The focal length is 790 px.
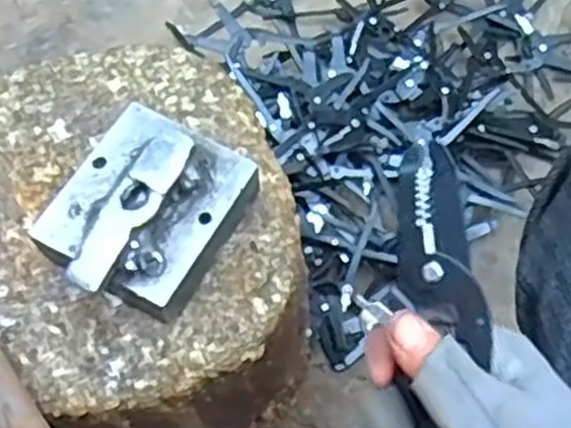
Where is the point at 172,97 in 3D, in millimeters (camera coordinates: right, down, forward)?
(-68, -70, 484)

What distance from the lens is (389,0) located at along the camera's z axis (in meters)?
0.882

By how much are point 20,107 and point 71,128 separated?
36 millimetres

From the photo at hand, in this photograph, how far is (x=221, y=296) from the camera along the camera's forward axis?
1.410 ft

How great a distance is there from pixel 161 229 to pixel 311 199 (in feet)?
1.149

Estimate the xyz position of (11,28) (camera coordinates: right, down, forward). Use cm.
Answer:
(-30.8, -20.8, 91.7)

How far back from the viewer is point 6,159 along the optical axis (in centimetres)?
46.9

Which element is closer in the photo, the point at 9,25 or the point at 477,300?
the point at 477,300

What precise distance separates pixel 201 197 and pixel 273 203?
56mm

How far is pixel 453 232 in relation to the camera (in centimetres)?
30.1

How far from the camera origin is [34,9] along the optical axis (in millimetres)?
925

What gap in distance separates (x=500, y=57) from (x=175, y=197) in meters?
0.542

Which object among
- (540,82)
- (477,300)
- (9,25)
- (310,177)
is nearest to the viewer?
(477,300)

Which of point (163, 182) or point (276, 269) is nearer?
point (163, 182)

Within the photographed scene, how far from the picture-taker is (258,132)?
479 mm

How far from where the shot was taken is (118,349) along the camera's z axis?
0.418 meters

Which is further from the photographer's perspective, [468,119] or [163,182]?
[468,119]

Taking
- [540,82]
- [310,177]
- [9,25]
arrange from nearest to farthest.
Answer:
[310,177]
[540,82]
[9,25]

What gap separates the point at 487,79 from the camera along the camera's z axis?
2.632 feet

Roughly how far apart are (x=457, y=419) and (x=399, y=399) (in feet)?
0.105

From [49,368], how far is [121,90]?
0.171m

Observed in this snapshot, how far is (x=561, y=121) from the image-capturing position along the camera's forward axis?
0.799 m

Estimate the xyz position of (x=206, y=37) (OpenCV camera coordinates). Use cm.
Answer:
(-7.7, -17.4, 79.0)
